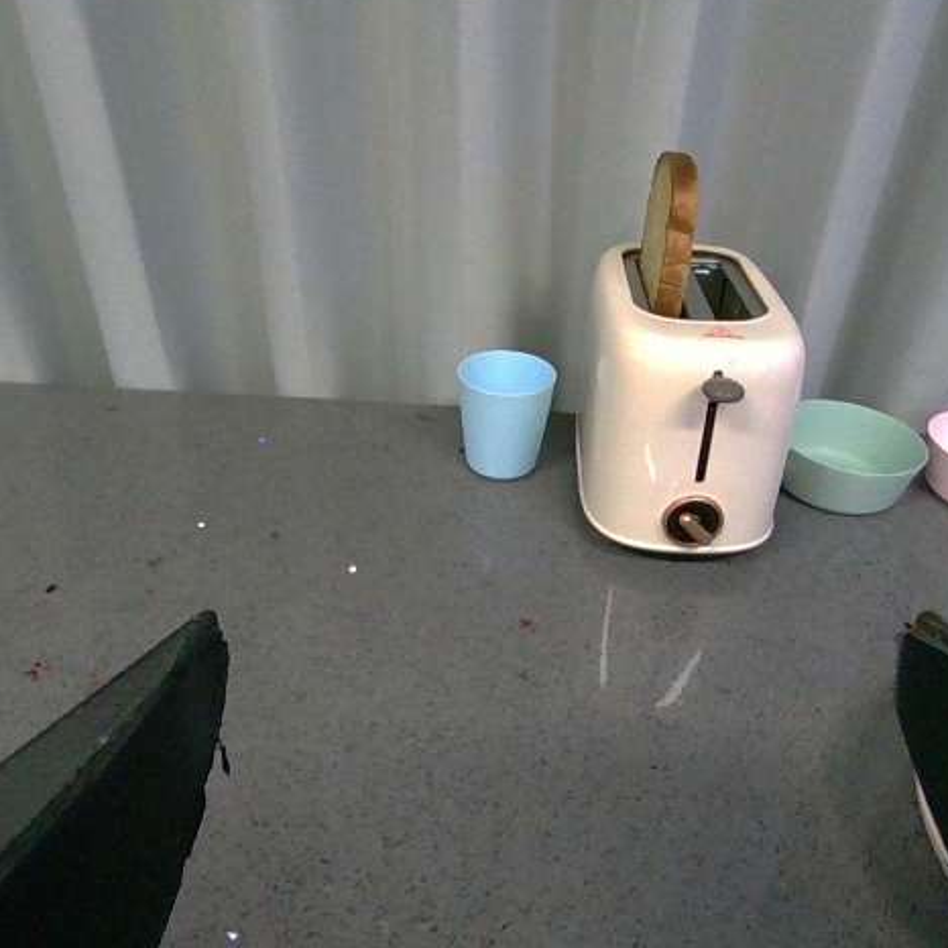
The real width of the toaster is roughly 13 centimetres.
